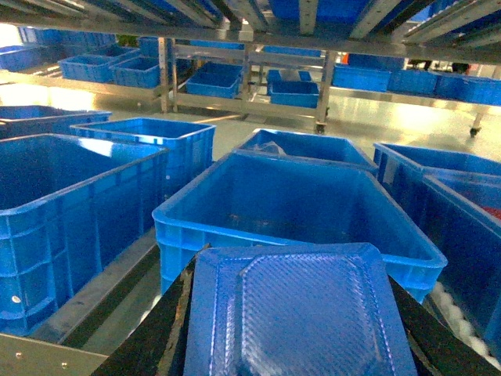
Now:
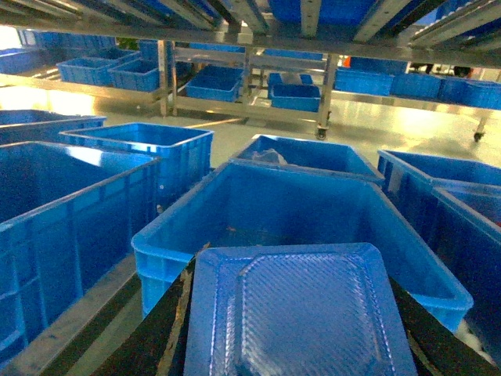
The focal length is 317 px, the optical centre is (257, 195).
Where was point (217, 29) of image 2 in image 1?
[219, 27]
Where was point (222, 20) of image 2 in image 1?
[224, 18]
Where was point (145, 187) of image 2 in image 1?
[155, 175]
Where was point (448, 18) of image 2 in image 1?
[438, 16]
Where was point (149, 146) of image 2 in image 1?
[155, 139]
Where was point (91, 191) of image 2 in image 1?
[109, 176]
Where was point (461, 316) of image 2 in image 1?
[437, 274]
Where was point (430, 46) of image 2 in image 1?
[423, 43]
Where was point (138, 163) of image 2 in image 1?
[147, 153]
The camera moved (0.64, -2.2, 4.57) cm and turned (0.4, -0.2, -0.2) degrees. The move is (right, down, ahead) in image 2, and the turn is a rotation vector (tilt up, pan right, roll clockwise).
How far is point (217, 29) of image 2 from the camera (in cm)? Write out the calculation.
Match in image 1: (219, 27)
Lens distortion: small
Without the rotation = (219, 27) rotated by (-0.4, 0.2, 0.2) degrees = (221, 30)
Parallax in x = 221 - 217 = 4 px, too small to triangulate
Depth by eye: about 100.1 cm
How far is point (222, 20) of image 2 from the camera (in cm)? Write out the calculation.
Match in image 1: (224, 18)
Lens distortion: small
Without the rotation = (224, 18) rotated by (-0.4, 0.2, 0.2) degrees = (226, 21)
Parallax in x = 226 - 222 = 4 px, too small to triangulate
Depth by eye: about 100.1 cm
